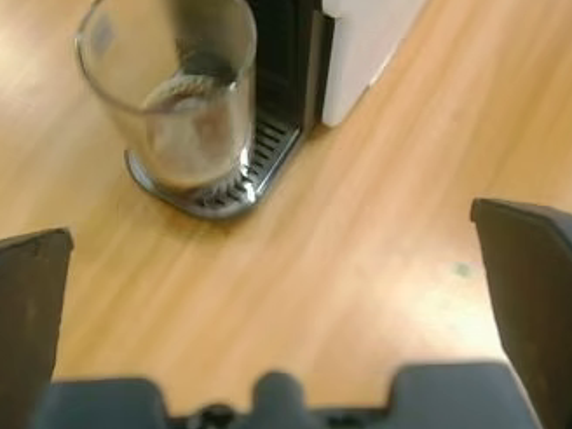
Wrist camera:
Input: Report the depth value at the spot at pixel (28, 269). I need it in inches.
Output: Close to 3.8 inches.
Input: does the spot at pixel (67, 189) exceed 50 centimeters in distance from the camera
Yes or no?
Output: No.
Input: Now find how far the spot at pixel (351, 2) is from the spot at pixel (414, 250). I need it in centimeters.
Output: Approximately 13.7 centimeters.
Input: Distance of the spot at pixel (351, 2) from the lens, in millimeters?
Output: 227 millimeters.
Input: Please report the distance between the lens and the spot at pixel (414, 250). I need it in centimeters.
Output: Around 29.8 centimeters.
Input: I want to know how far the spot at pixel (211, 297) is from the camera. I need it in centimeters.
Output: Around 28.3 centimeters.
